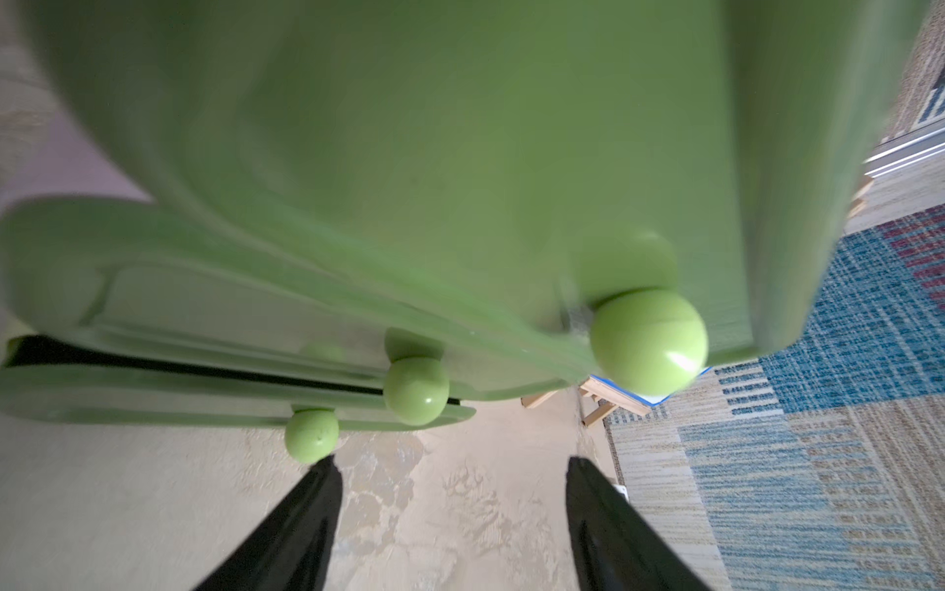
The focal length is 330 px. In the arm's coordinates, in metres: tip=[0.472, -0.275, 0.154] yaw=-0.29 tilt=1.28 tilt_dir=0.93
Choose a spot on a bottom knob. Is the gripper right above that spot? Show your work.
Bottom knob: at (311, 435)
Going straight down, the gripper lands at: (258, 507)
Error right in the image ≈ -0.007 m (as if seen from straight overhead; perspective puts the point's pixel right of the landing spot)
Error up in the image ≈ 0.021 m
Image right, in the arm's axes = (cos(yaw), sin(yaw)) = (cos(-0.29), sin(-0.29)) = (0.958, -0.286)
Image up, in the arm's axes = (-sin(yaw), cos(yaw)) = (0.286, 0.958)
Move = error right × image right + error up × image up = -0.007 × (0.958, -0.286) + 0.021 × (0.286, 0.958) = (-0.001, 0.022) m
Target = tip + move = (0.472, -0.275) + (-0.001, 0.022) = (0.471, -0.253) m
Length of the move = √((-0.001)² + 0.022²) = 0.022 m
Lined up (within 0.02 m)? 0.022 ≥ 0.02, so no
